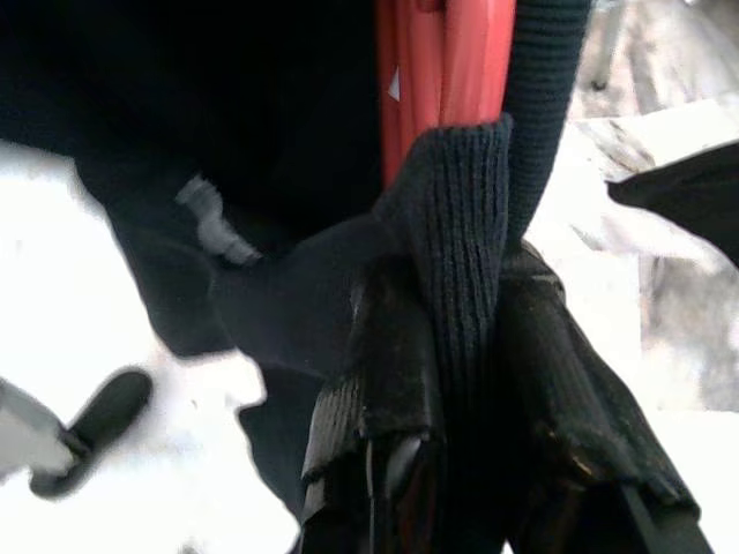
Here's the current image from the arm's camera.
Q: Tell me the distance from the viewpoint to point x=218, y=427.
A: Looks like 0.685 metres.
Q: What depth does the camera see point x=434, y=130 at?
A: It's 0.064 metres away.
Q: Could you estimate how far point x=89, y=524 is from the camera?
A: Roughly 0.604 metres.
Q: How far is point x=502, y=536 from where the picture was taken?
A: Approximately 0.063 metres.
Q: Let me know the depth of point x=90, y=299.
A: Its depth is about 0.694 metres.
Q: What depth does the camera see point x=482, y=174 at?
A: 0.063 metres, roughly.
